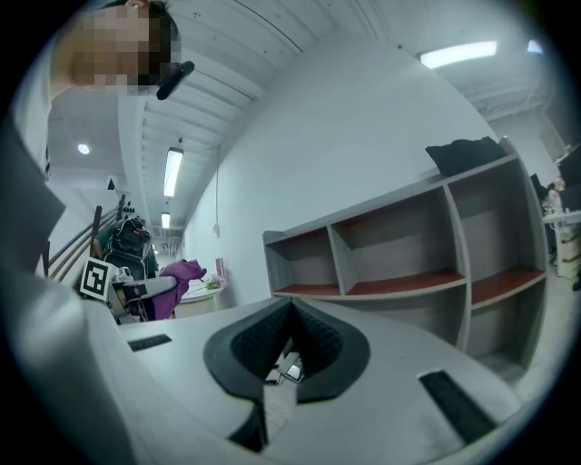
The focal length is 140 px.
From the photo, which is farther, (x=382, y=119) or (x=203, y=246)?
(x=203, y=246)

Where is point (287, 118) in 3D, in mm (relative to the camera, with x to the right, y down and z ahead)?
(-24, -710, 721)

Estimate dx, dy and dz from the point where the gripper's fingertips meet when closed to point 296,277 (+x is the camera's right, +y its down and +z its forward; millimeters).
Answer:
(32, 164, 517)

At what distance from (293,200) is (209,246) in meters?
1.398

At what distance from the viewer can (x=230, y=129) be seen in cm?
140.9

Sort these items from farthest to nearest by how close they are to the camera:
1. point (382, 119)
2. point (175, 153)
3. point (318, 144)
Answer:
point (175, 153) → point (318, 144) → point (382, 119)

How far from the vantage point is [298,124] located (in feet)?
2.162

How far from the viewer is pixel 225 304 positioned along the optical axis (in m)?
1.235

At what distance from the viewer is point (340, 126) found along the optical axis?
0.494 metres

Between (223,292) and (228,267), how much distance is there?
0.339 meters

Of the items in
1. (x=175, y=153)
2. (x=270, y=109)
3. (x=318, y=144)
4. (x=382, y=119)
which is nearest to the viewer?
(x=382, y=119)

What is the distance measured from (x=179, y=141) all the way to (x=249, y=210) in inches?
64.28

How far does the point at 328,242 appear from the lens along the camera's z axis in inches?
20.79

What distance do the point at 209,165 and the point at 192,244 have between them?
4.899 ft

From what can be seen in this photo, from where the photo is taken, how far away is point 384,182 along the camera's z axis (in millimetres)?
393

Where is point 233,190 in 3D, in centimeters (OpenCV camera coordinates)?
(-50.9, -36.4, 113.9)

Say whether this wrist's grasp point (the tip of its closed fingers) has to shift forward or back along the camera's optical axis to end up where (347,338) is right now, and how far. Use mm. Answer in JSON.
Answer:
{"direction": "back", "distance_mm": 54}

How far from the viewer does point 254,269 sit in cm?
87.3

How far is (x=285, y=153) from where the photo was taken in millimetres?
717

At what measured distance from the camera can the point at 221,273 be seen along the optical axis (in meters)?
1.147

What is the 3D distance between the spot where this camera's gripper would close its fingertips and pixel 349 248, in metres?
0.422

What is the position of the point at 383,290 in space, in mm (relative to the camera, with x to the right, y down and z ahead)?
(238, 152, 299)

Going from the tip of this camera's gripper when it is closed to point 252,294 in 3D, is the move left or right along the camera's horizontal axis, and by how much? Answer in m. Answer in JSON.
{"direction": "left", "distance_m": 0.260}

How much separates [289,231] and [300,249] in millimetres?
105

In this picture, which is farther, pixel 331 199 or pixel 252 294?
pixel 252 294

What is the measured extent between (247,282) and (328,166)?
0.894 metres

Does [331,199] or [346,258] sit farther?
[331,199]
